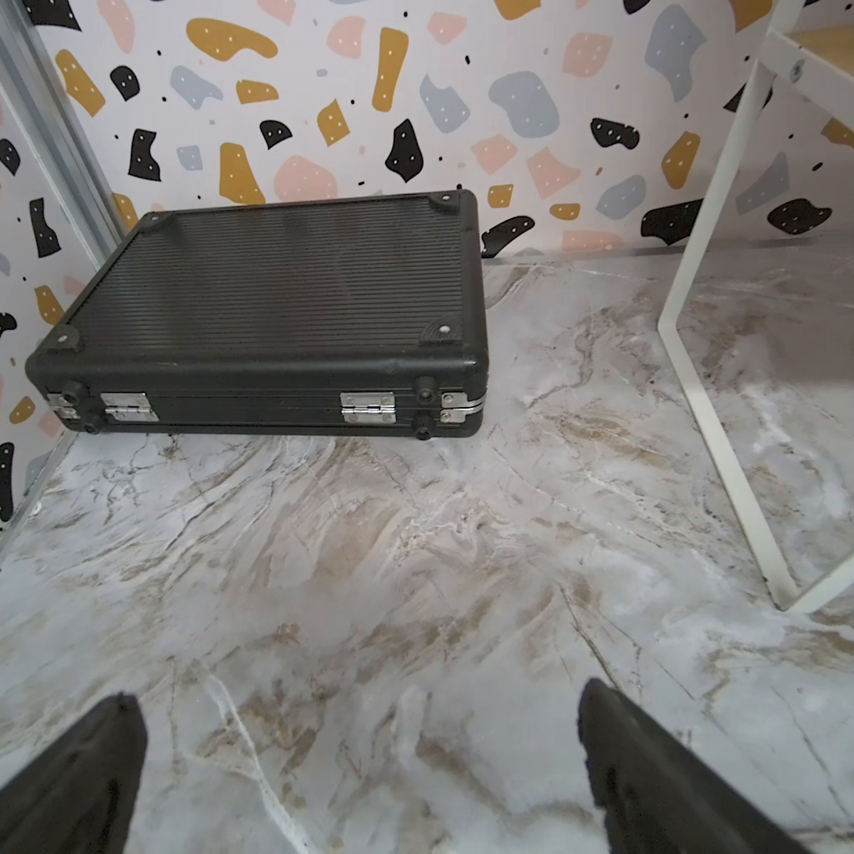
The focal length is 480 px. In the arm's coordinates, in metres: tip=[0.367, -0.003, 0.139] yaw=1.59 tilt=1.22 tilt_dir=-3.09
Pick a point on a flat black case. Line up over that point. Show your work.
Flat black case: at (280, 297)
Where the gripper would land: (395, 819)
Error right in the picture ≈ -0.061 m
Error up in the picture ≈ 0.259 m
Picture right, in the arm's axes = (cos(yaw), sin(yaw)) = (cos(1.59), sin(1.59)) = (-0.019, 1.000)
Picture up, in the arm's axes = (-sin(yaw), cos(yaw)) = (-1.000, -0.019)
Move = error right × picture right + error up × picture up = -0.061 × (-0.019, 1.000) + 0.259 × (-1.000, -0.019) = (-0.258, -0.066) m
Target = tip + move = (0.367, -0.003) + (-0.258, -0.066) = (0.109, -0.069) m
Length of the move = √((-0.258)² + (-0.066)²) = 0.266 m
Lined up already (within 0.02 m)? 0.266 ≥ 0.02, so no
